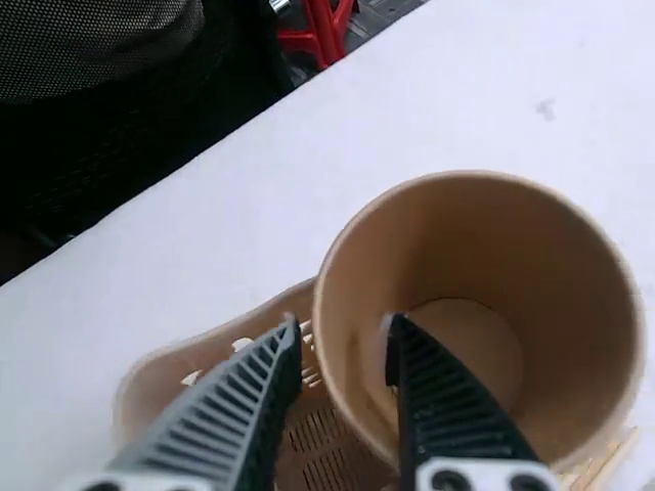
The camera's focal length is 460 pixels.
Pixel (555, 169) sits 33 cm from the camera.
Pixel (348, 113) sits 39 cm from the camera.
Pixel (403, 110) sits 38 cm from the camera.
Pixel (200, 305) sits 33 cm from the camera.
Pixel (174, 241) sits 36 cm from the camera.
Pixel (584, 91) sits 36 cm from the camera.
